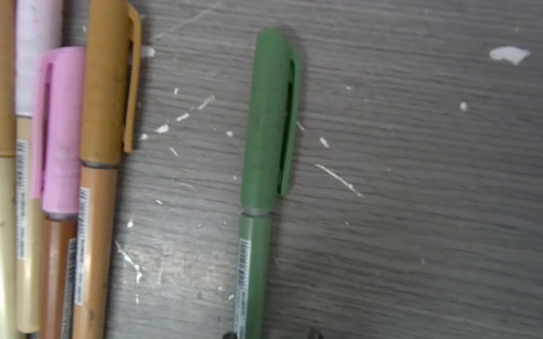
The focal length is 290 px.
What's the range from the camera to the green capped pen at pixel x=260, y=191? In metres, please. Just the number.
0.100

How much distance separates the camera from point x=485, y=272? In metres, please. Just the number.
0.106

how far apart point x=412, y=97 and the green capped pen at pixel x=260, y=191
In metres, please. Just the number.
0.065

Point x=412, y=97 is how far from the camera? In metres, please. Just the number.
0.106

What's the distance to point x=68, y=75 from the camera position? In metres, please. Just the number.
0.104

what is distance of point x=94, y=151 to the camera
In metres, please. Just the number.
0.104

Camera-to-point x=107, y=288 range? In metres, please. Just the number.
0.118

